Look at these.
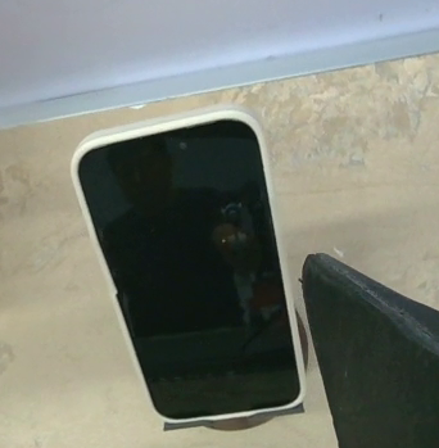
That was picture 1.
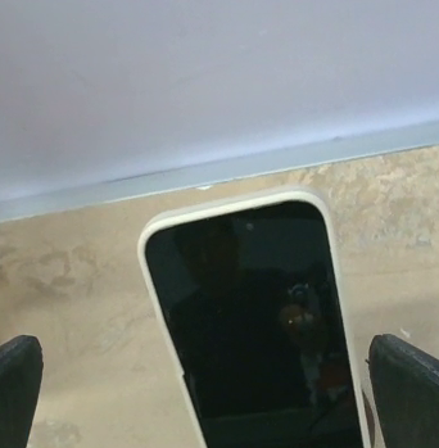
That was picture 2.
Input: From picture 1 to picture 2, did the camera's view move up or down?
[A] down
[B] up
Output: B
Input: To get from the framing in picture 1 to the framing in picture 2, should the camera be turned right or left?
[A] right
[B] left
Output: B
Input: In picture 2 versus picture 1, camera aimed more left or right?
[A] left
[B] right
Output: A
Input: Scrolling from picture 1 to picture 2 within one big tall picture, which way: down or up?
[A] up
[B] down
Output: A
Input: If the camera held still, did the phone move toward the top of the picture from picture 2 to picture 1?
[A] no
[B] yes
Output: B
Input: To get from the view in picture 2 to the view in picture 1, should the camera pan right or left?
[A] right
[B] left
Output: A
